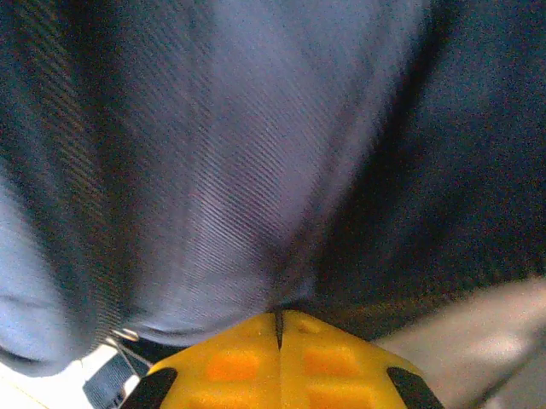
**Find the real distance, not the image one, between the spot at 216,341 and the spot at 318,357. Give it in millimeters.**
22 millimeters

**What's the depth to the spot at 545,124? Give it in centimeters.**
7.4 centimeters

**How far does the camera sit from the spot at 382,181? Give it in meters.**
0.088 meters

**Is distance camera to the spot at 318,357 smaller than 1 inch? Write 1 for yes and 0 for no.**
0

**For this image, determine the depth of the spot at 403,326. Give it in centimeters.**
10.5 centimeters

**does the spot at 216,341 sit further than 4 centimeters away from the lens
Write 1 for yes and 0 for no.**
1

